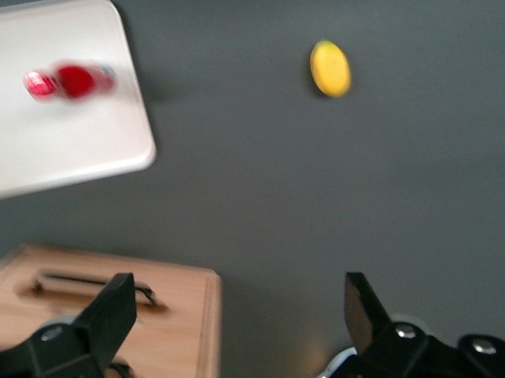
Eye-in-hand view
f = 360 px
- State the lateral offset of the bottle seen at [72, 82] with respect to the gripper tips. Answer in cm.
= left: 22.6
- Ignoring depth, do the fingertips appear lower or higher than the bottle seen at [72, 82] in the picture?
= lower
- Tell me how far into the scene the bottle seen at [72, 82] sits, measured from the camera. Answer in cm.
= 44.5
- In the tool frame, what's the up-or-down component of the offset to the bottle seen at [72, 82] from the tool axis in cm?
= up: 10.8
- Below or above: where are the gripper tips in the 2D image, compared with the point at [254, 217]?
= below
